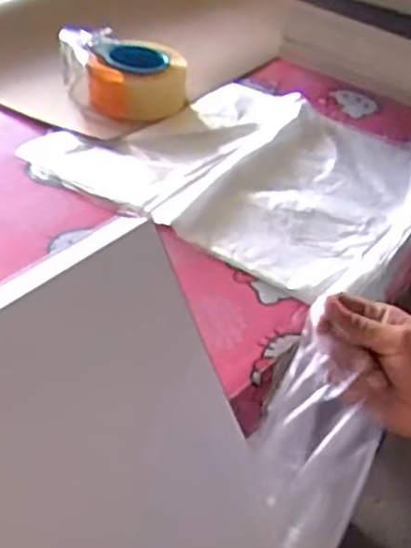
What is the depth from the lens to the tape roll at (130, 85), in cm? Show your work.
Opposite edges: (87, 78), (186, 78)
True size across the line of sight ≈ 12.8 cm
Apparent size = 186 - 87 = 99 px
Focal length ≈ 720 px
Depth = focal length × true size / apparent size = 720 × 12.8 / 99 = 93.1 cm
